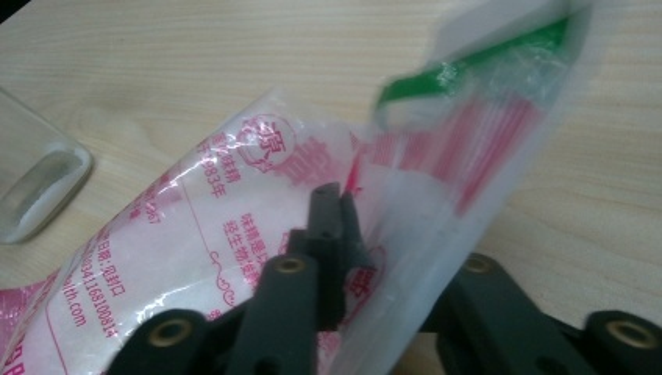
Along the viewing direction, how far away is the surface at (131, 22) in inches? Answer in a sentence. From where the picture was taken, the surface at (131, 22) is about 13.4 inches away.
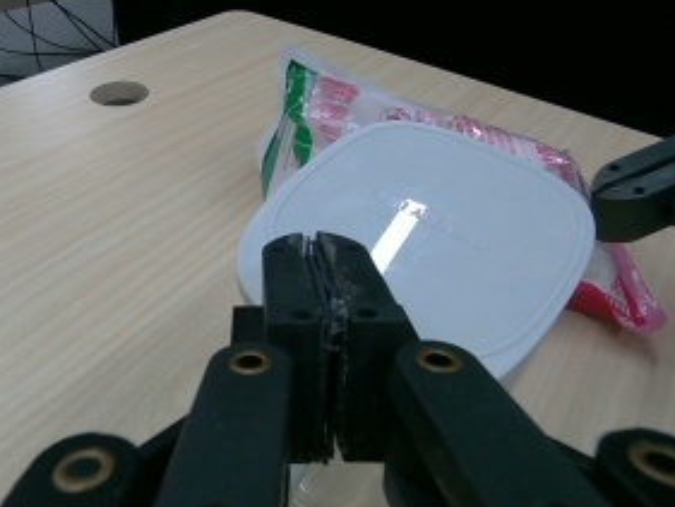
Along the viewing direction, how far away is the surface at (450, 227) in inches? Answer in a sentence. From where the picture was taken, the surface at (450, 227) is about 5.7 inches away.
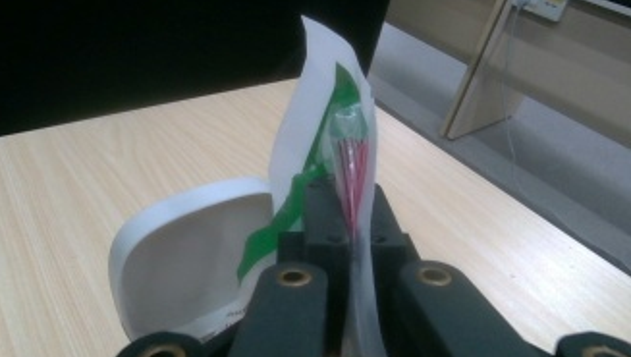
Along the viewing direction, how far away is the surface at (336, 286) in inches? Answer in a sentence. From where the picture was taken, the surface at (336, 286) is about 3.2 inches away.
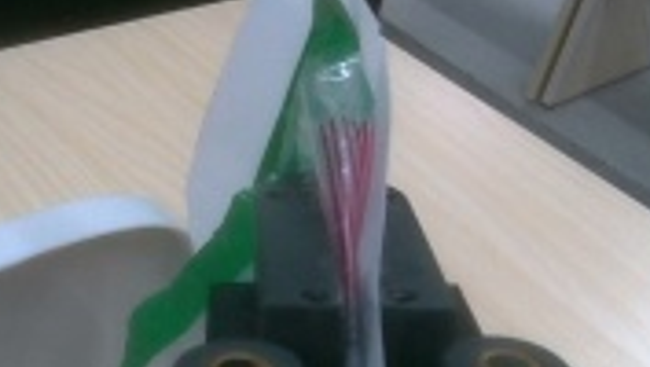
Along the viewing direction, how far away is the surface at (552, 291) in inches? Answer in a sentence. From where the picture was taken, the surface at (552, 291) is about 17.0 inches away.
